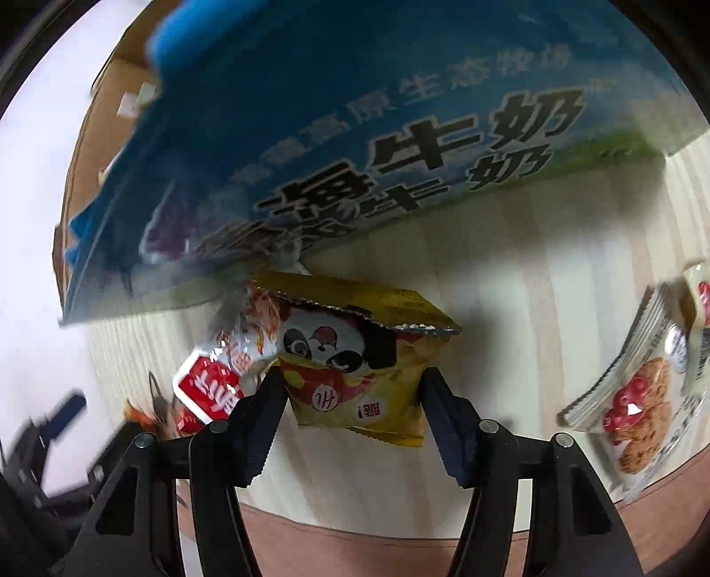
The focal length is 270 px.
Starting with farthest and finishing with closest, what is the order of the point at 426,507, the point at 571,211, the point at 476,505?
the point at 426,507 → the point at 571,211 → the point at 476,505

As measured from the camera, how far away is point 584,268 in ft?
0.269

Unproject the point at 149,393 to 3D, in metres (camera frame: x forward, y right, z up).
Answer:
(0.226, -0.229, -0.105)

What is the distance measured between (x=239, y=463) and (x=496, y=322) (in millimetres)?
104

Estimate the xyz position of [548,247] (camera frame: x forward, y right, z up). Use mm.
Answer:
(88, 76, 21)

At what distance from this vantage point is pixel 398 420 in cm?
10.1

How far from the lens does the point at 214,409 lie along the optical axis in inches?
5.51

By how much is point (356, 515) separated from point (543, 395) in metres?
0.130

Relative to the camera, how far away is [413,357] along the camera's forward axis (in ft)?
0.313

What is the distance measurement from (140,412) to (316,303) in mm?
342

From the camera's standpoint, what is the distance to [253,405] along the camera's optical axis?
0.086 meters

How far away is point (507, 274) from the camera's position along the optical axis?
96mm

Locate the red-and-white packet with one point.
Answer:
(209, 386)

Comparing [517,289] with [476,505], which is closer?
[476,505]

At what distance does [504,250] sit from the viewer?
0.096m

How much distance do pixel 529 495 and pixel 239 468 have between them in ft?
0.456

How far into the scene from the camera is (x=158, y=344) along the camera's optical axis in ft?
0.668

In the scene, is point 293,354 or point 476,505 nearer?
point 476,505

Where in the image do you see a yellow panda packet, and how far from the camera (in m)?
(355,377), 0.095 m
